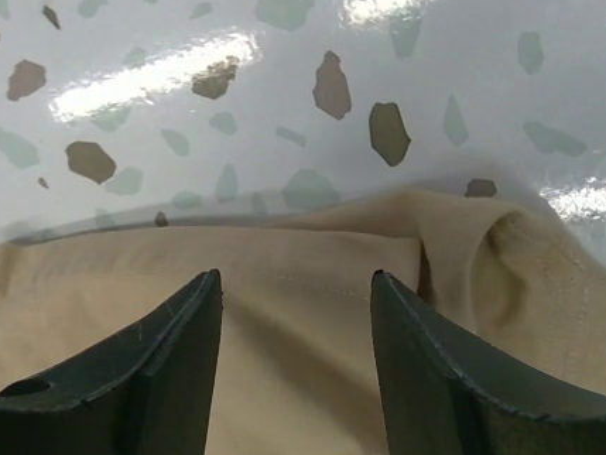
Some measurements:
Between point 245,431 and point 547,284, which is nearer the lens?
The closer one is point 547,284.

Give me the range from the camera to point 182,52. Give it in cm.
About 18.6 cm from the camera.

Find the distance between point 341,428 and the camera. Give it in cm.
Estimated at 18.4 cm.

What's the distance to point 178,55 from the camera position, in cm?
18.6 cm, roughly.

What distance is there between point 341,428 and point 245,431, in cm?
It comes to 3.5 cm.

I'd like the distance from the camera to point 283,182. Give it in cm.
Estimated at 19.2 cm.

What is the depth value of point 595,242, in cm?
Depth: 17.2 cm.

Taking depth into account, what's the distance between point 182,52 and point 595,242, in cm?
Roughly 14.6 cm in a straight line.

